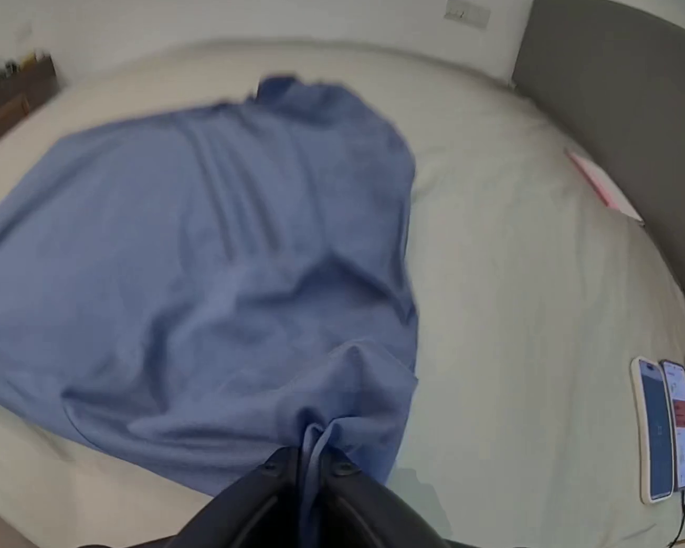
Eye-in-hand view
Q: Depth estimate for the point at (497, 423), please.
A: About 171 mm.
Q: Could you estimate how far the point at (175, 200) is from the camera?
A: About 274 mm.
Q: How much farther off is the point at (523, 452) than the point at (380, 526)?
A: About 105 mm.
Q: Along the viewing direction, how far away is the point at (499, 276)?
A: About 255 mm.
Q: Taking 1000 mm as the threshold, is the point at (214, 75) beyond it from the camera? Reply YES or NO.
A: NO.
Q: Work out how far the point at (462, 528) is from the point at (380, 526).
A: About 134 mm.
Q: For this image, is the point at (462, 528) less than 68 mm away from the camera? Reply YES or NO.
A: NO.
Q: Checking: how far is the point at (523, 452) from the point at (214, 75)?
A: About 885 mm.
